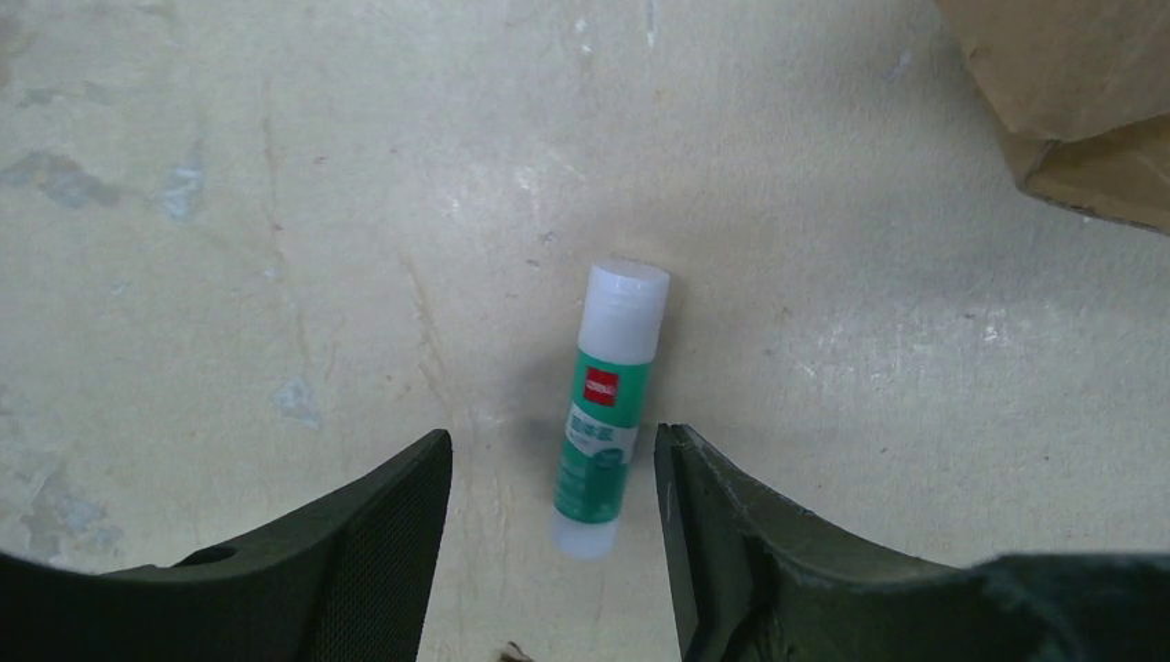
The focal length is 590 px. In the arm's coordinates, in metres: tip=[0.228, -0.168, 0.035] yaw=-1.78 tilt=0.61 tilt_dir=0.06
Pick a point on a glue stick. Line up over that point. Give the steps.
Glue stick: at (627, 283)
Where the gripper would land: (568, 421)
Gap right in the picture ≈ 0.014 m
Gap up in the picture ≈ 0.037 m
Picture right, in the arm's axes = (cos(yaw), sin(yaw)) = (cos(-1.78), sin(-1.78)) = (-0.208, -0.978)
Picture up, in the arm's axes = (-sin(yaw), cos(yaw)) = (0.978, -0.208)
Move = gap right × picture right + gap up × picture up = 0.014 × (-0.208, -0.978) + 0.037 × (0.978, -0.208) = (0.033, -0.021) m
New position = tip + move = (0.228, -0.168) + (0.033, -0.021) = (0.261, -0.189) m
Distance to move = √(0.033² + (-0.021)²) = 0.039 m
Lined up before the move (within 0.02 m)? 0.039 ≥ 0.02, so no
